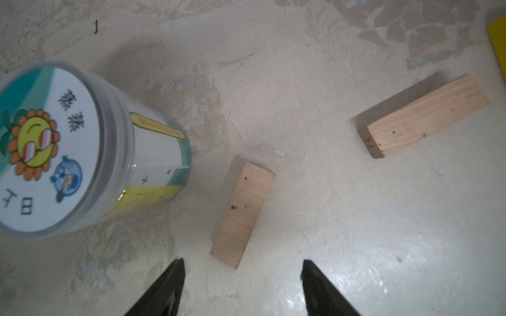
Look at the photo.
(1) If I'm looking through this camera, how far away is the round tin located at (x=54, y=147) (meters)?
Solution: 0.083 m
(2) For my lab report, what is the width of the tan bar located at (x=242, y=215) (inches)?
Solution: 1.0 in
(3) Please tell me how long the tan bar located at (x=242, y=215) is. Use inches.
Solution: 3.0 in
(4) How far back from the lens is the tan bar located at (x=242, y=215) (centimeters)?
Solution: 13.9 cm
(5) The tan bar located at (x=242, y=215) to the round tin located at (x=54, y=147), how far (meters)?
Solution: 0.115 m
